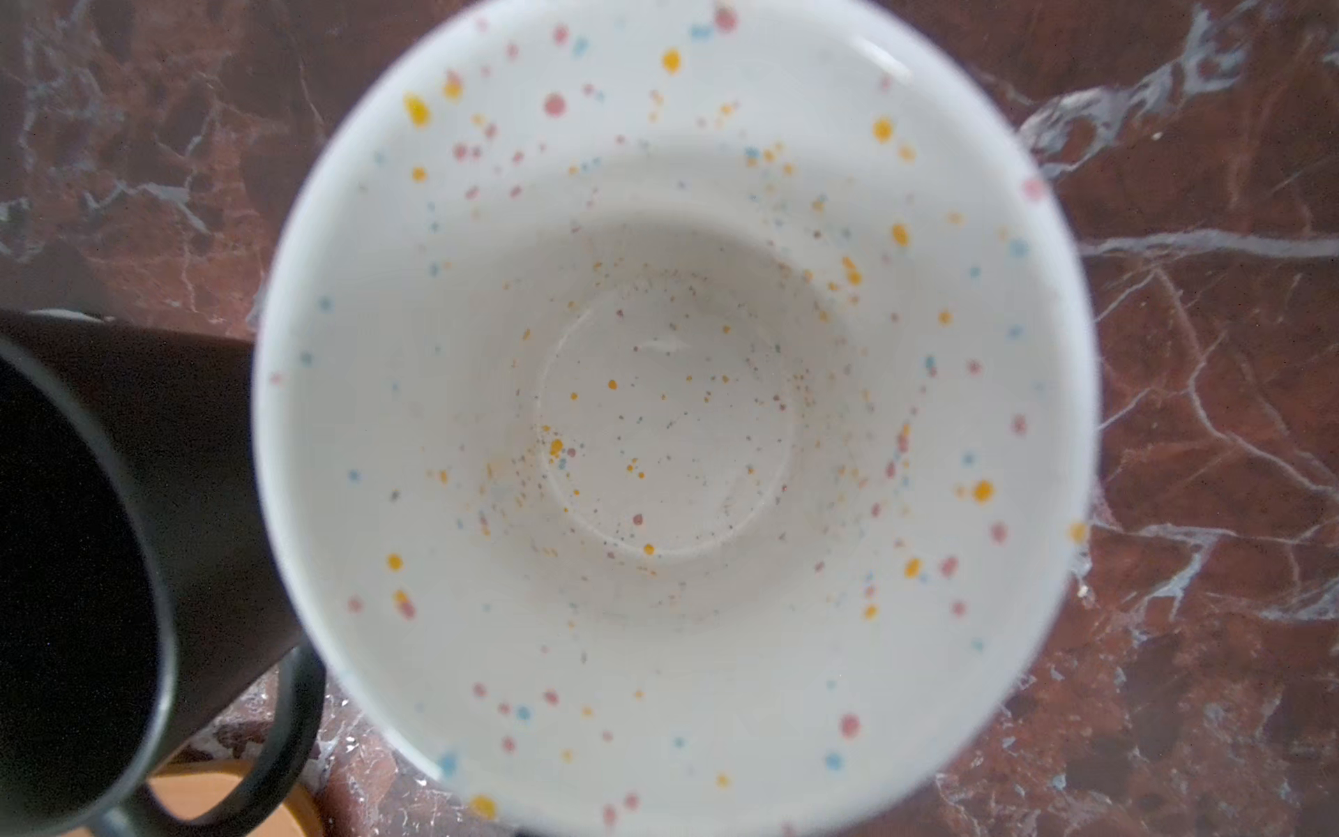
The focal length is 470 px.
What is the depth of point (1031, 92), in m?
0.148
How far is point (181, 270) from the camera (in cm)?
18.3
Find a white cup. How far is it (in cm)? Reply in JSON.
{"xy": [676, 367], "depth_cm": 13.1}
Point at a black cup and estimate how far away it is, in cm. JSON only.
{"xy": [141, 483], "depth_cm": 7.3}
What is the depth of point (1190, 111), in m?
0.145
